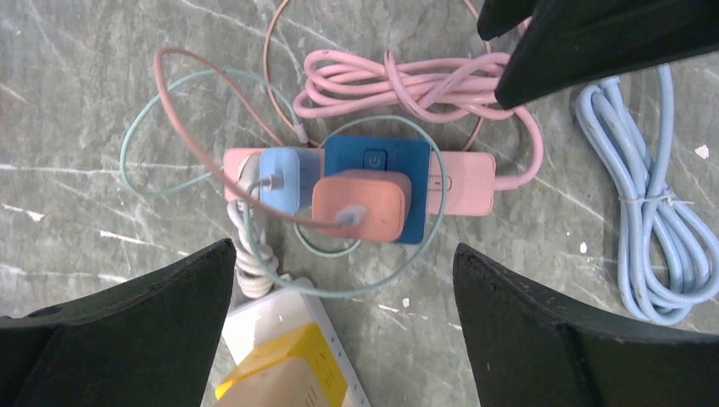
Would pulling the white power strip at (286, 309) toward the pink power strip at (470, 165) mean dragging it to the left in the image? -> No
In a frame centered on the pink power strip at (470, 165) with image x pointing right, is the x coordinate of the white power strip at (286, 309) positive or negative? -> Negative
